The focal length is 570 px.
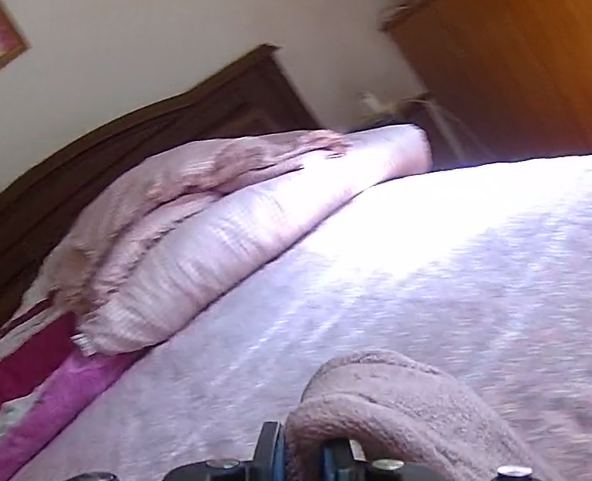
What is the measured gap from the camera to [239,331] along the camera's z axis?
37.71 inches

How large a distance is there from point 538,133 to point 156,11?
4.988ft

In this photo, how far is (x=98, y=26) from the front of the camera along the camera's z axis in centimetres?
211.8

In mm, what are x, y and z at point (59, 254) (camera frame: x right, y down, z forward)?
(-794, 34, 1848)

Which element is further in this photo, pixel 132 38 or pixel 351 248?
pixel 132 38

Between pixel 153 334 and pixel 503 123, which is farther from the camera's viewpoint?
pixel 503 123

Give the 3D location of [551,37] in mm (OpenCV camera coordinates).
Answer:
(746, -618, 1540)

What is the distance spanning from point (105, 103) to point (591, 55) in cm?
171.3

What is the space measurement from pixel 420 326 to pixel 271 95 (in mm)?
1835

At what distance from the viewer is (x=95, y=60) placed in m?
2.126

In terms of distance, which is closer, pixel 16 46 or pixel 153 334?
pixel 153 334

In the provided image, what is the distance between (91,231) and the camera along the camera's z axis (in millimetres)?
1673

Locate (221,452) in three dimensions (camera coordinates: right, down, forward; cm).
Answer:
(-7.7, 21.5, 56.3)

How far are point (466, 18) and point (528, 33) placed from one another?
288 mm

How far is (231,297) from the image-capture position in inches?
49.50

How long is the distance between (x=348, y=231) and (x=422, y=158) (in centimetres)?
44.5

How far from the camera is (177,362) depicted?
3.404 feet

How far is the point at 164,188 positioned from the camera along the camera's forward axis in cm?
144.2

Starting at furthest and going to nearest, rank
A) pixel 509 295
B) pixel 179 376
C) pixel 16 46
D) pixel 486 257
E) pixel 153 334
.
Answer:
pixel 16 46 → pixel 153 334 → pixel 179 376 → pixel 486 257 → pixel 509 295

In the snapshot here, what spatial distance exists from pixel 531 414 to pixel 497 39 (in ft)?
5.669

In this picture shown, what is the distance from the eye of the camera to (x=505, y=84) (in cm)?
190.0

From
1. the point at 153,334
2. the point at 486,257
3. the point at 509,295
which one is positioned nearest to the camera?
the point at 509,295

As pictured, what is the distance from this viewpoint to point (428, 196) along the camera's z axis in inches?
38.32
